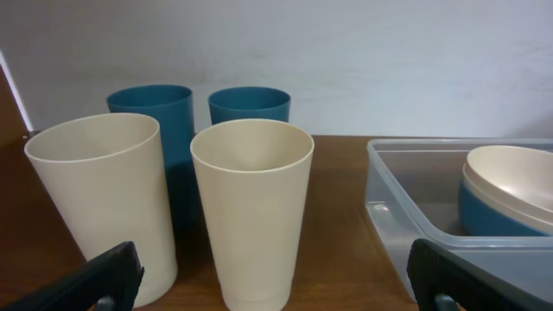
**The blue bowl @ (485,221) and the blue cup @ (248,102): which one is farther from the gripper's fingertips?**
The blue bowl.

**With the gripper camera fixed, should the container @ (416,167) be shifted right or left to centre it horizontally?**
Left.

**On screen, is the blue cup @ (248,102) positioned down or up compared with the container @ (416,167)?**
Up.

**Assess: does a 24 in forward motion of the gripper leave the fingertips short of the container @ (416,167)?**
No.

